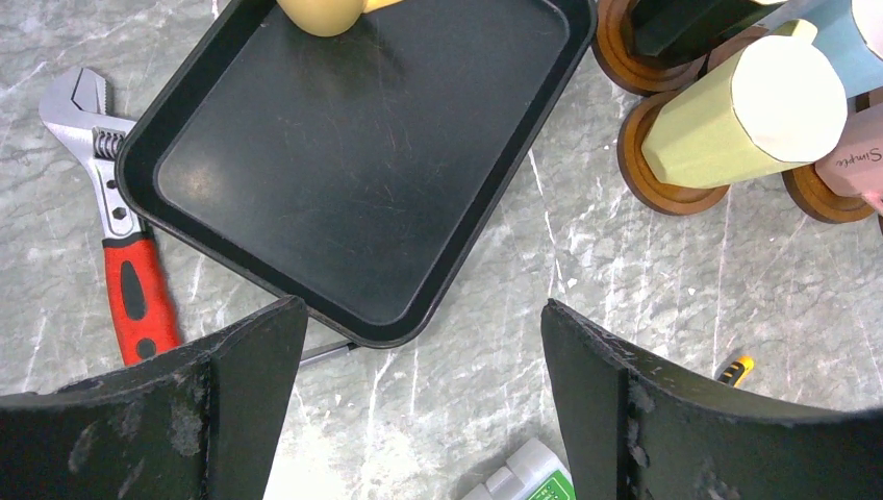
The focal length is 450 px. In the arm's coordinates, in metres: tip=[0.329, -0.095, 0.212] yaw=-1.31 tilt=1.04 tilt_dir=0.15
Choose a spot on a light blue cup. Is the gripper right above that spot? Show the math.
Light blue cup: pixel (848, 31)
Going straight down, the gripper lands at: (385, 312)
Error right in the picture ≈ 0.294 m
Error up in the picture ≈ 0.187 m
Picture right, in the arm's axes = (cos(yaw), sin(yaw)) = (cos(-1.31), sin(-1.31)) = (0.258, -0.966)
Picture up, in the arm's axes = (-sin(yaw), cos(yaw)) = (0.966, 0.258)
Move = error right × picture right + error up × picture up = 0.294 × (0.258, -0.966) + 0.187 × (0.966, 0.258) = (0.256, -0.236) m
New position = tip + move = (0.329, -0.095) + (0.256, -0.236) = (0.585, -0.331) m
Distance to move = √(0.256² + (-0.236)²) = 0.348 m
Lined up (within 0.02 m)? 0.348 ≥ 0.02, so no
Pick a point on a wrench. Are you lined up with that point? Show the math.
Wrench: pixel (90, 132)
Going straight down, the gripper lands at: (385, 312)
Error right in the picture ≈ -0.207 m
Error up in the picture ≈ 0.119 m
Picture right, in the arm's axes = (cos(yaw), sin(yaw)) = (cos(-1.31), sin(-1.31)) = (0.258, -0.966)
Picture up, in the arm's axes = (-sin(yaw), cos(yaw)) = (0.966, 0.258)
Move = error right × picture right + error up × picture up = -0.207 × (0.258, -0.966) + 0.119 × (0.966, 0.258) = (0.062, 0.231) m
New position = tip + move = (0.329, -0.095) + (0.062, 0.231) = (0.391, 0.136) m
Distance to move = √(0.062² + 0.231²) = 0.239 m
Lined up (within 0.02 m)? 0.239 ≥ 0.02, so no
